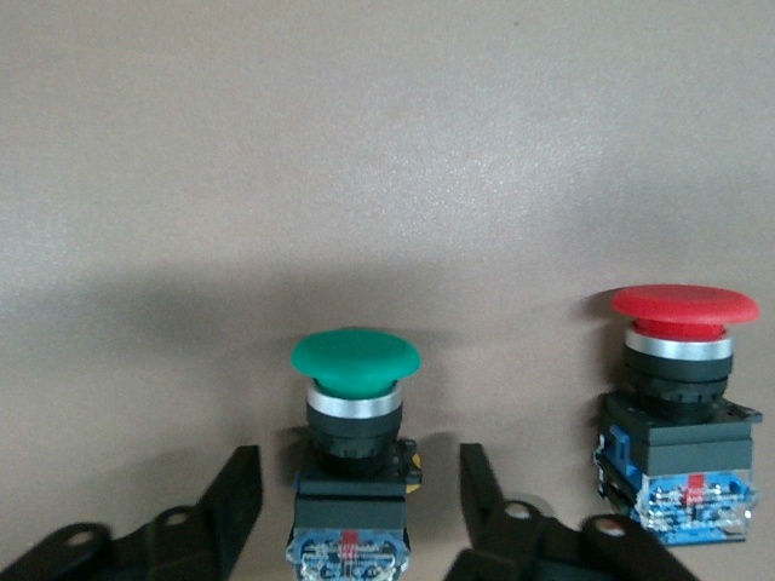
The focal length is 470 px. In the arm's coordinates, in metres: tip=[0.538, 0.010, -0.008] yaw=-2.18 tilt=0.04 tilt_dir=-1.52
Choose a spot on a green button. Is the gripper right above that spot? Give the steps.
Green button: pixel (354, 437)
Spot straight below the gripper: (359, 462)
Offset right in the image ≈ 0.000 m
Offset up in the image ≈ 0.022 m
Image right, in the arm's axes = (cos(yaw), sin(yaw)) = (cos(-2.18), sin(-2.18)) = (-0.572, -0.820)
Image up, in the arm's axes = (-sin(yaw), cos(yaw)) = (0.820, -0.572)
Move = offset right × image right + offset up × image up = 0.000 × (-0.572, -0.820) + 0.022 × (0.820, -0.572) = (0.018, -0.013) m
Target = tip + move = (0.538, 0.010) + (0.018, -0.013) = (0.556, -0.003) m
Length of the move = √(0.018² + (-0.013)²) = 0.022 m
Lined up (within 0.02 m)? 0.022 ≥ 0.02, so no
